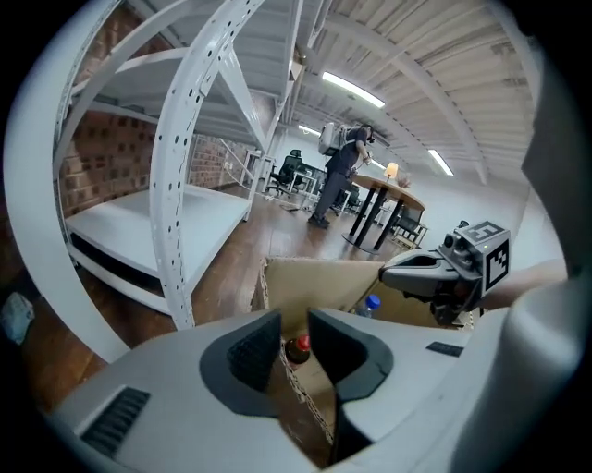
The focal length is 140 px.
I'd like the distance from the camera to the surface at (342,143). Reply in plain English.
The surface at (342,143) sits 1.35 m from the camera.
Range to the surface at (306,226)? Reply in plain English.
The camera sees the surface at (306,226) at a depth of 1.55 m.
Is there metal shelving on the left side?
Yes, white metal shelving.
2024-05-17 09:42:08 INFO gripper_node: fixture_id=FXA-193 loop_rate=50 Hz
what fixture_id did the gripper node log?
The gripper node logged fixture_id FXA-193.
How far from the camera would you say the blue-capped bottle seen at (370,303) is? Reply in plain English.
The depth of the blue-capped bottle seen at (370,303) is 0.32 m.
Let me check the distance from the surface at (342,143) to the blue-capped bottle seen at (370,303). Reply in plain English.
The blue-capped bottle seen at (370,303) lies at a distance from the surface at (342,143) of about 1.61 m.
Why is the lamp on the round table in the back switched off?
It isn't off; the lamp on that table is lit.
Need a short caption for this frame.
Gripper over an open cardboard box
